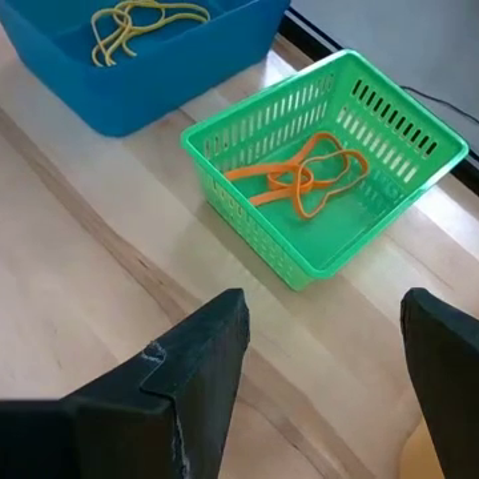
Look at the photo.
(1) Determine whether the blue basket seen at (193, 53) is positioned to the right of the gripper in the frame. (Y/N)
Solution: N
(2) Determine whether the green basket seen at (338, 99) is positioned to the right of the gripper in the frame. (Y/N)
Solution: Y
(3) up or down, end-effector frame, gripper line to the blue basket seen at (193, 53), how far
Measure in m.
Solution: 0.068 m up
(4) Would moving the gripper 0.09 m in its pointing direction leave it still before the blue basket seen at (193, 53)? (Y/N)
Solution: Y
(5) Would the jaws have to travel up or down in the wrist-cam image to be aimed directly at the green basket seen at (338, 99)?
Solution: up
